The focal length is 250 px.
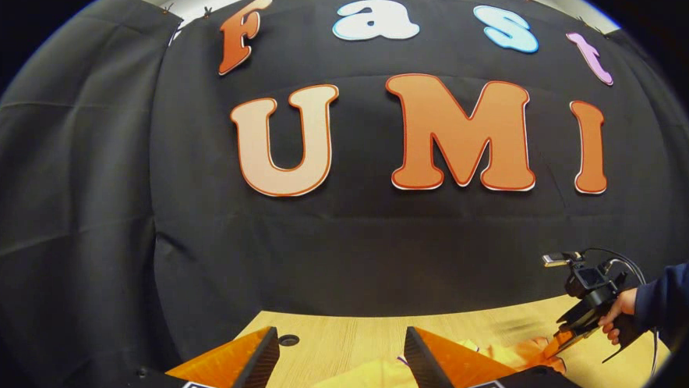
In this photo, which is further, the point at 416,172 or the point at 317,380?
the point at 416,172

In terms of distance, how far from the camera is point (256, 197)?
65.4 cm

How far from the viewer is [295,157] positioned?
0.63 meters

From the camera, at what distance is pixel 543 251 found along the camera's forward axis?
52.6 centimetres

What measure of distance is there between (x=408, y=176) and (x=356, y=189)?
0.13 m

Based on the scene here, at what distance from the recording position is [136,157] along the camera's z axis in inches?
22.54

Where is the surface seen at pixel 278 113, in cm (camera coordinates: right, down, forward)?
(-17.3, -24.9, 62.5)

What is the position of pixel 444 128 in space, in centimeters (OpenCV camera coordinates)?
(23.8, -18.4, 54.7)

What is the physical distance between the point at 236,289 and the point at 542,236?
3.042 feet

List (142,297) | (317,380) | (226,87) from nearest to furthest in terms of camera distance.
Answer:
1. (317,380)
2. (142,297)
3. (226,87)

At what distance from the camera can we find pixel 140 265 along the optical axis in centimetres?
51.4

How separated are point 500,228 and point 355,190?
1.306ft

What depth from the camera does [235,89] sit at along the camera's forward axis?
640mm

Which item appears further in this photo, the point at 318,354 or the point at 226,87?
the point at 226,87

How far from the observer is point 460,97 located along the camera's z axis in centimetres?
53.6

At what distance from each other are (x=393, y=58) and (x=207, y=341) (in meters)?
1.09

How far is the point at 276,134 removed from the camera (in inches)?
24.81

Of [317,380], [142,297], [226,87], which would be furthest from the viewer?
[226,87]

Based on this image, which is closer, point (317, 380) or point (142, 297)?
point (317, 380)

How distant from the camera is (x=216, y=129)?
65.3 cm

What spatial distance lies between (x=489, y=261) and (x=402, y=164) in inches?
14.91

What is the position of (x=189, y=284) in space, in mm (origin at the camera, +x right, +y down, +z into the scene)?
(-476, 298, 607)

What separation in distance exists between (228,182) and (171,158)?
24.2 centimetres
